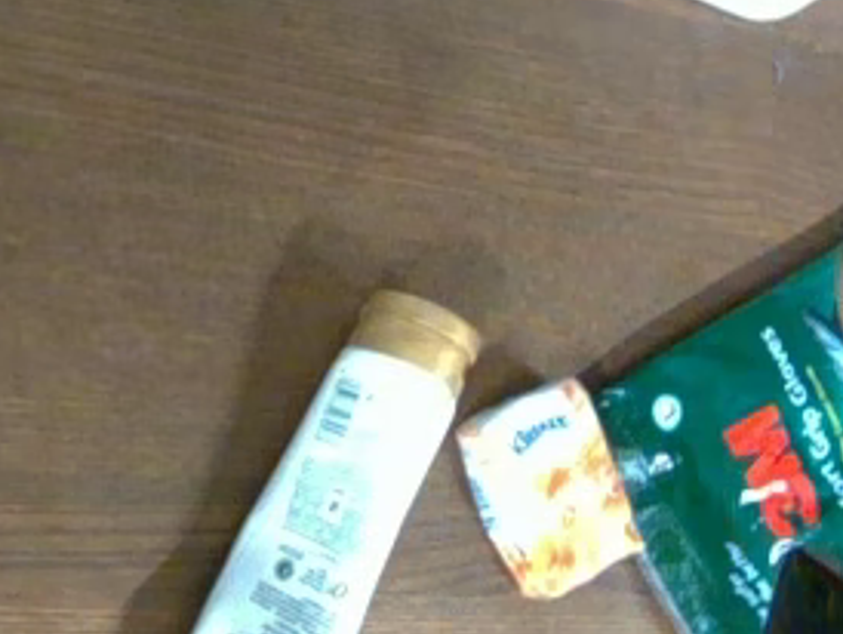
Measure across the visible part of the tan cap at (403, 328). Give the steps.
Real size ≈ 4.5 cm
Edges: (363, 308), (471, 361)
Apparent size = √((471 − 363)² + (361 − 308)²) = 120 px
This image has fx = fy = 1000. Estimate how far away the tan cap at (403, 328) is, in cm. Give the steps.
Distance from the camera = focal length × real size ÷ apparent size = 1000 × 4.5 ÷ 120 = 37.5 cm
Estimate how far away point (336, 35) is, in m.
0.43
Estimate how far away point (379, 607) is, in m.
0.40
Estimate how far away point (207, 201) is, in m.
0.40
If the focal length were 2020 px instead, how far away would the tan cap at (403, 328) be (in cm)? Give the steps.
Distance from the camera = focal length × real size ÷ apparent size = 2020 × 4.5 ÷ 120 = 75.8 cm
